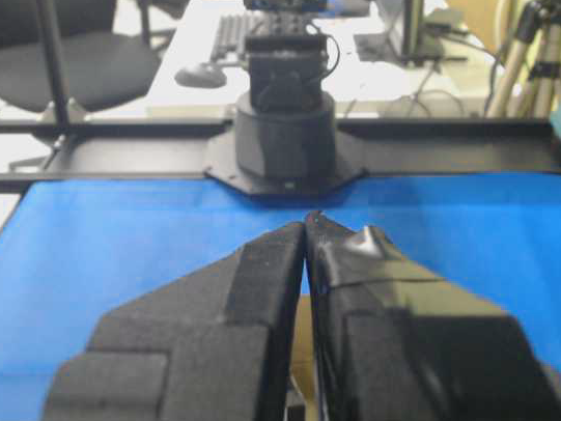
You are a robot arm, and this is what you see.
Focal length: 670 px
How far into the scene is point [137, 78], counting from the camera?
around 74.4 inches

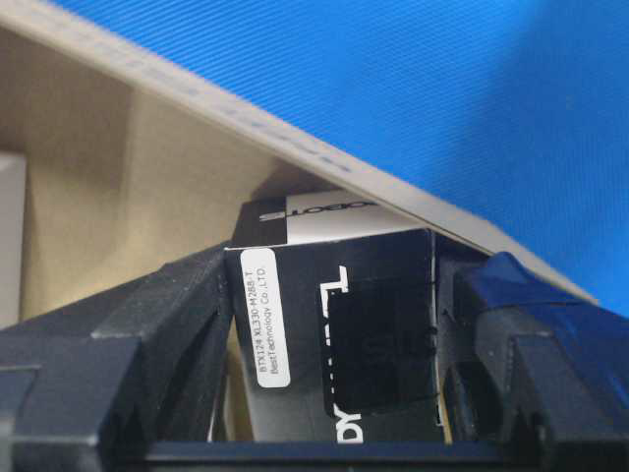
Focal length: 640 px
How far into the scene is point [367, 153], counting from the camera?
around 7.8 inches

